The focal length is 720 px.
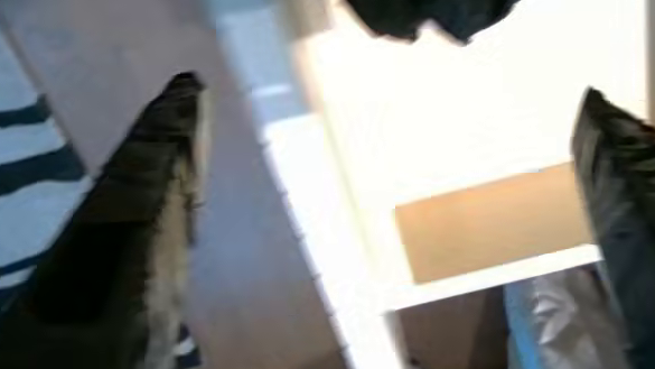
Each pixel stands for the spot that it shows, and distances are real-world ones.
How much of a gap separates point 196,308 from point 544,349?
0.393 metres

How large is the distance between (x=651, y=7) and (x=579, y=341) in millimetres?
472

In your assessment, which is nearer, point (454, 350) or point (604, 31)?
point (604, 31)

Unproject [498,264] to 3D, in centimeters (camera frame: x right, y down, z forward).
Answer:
(8.8, 4.1, 37.5)

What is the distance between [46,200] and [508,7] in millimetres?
597

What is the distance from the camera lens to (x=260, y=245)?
32.00 inches

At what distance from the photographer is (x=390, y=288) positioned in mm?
376

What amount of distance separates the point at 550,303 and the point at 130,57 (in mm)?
498

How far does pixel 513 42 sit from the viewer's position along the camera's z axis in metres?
0.365

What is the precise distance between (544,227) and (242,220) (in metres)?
0.455

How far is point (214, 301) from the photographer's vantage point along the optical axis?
0.855 m

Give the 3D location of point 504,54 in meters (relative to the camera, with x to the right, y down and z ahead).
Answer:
(0.090, -0.067, 0.369)

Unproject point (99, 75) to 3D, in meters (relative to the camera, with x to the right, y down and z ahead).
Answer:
(-0.214, -0.102, 0.672)

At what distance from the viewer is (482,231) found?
0.392 m

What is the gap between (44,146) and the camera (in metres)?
0.707

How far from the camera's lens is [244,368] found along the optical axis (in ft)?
3.050

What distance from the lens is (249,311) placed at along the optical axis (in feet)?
2.856

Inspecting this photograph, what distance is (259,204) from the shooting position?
0.779 meters

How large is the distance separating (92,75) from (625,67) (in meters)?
0.479
